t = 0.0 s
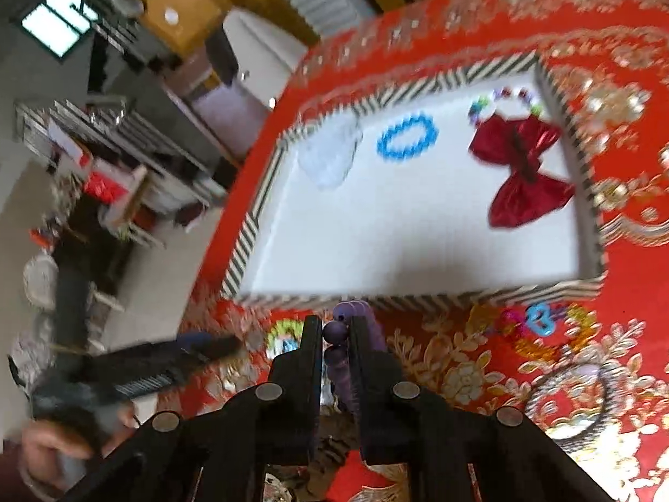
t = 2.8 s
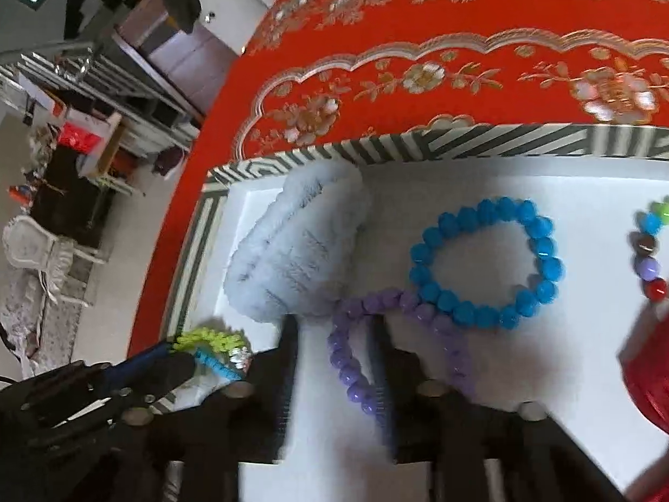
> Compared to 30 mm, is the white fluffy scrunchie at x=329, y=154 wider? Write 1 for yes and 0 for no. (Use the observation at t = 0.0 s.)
1
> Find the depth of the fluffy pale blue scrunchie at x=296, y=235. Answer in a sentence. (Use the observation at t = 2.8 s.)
It's about 139 mm away.
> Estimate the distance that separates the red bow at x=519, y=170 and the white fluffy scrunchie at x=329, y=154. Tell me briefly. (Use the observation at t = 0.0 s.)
About 189 mm apart.
